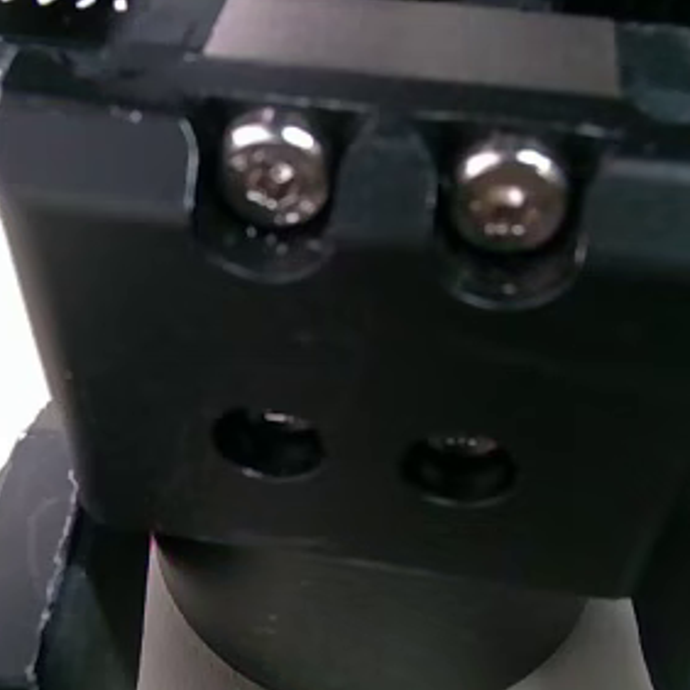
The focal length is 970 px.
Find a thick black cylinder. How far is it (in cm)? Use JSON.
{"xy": [341, 634], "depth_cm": 7.5}
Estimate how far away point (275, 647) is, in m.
0.08
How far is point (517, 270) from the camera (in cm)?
4.7
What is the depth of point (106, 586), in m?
0.07
